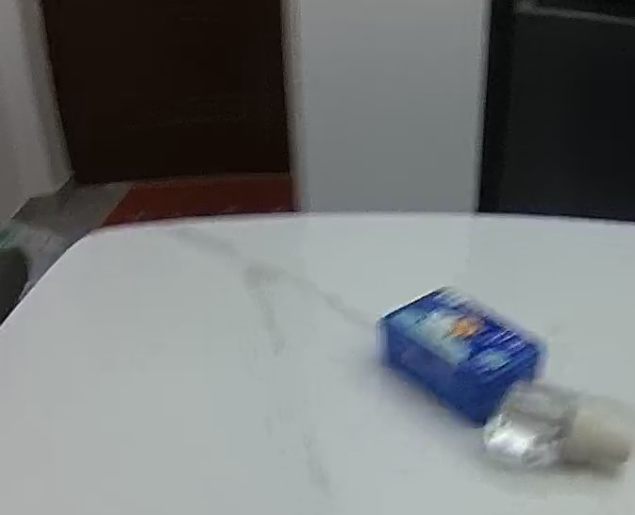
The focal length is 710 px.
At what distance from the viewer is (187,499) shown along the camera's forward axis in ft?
1.164

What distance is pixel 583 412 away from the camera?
0.343m

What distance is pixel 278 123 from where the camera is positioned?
2.253 meters

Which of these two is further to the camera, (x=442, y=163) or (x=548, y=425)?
(x=442, y=163)

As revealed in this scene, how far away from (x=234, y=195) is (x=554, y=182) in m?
1.190

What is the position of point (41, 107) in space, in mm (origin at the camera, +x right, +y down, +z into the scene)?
(-949, -544, 2258)

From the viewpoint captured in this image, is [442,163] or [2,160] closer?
[442,163]

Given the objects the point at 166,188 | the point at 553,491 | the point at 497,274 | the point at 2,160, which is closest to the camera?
the point at 553,491

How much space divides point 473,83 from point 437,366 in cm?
96.7

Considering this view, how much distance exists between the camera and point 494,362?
14.94 inches

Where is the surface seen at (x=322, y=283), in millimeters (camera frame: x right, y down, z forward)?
(3, 19, 523)

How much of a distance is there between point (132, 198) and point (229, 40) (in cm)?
62.3

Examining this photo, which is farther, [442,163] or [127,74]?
[127,74]

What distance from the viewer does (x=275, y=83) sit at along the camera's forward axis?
2.184 meters

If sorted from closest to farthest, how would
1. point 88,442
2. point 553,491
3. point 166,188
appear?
1. point 553,491
2. point 88,442
3. point 166,188

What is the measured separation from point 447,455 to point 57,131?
231.0 cm

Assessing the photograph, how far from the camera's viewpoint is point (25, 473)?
0.381 m

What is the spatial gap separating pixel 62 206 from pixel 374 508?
2.220m

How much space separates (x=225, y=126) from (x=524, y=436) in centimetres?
206.1

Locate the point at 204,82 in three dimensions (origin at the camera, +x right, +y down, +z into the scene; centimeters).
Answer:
(-37.4, -57.1, 221.9)

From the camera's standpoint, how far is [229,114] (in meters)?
2.268

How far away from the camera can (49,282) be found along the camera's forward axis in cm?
56.7

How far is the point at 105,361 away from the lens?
0.467 metres
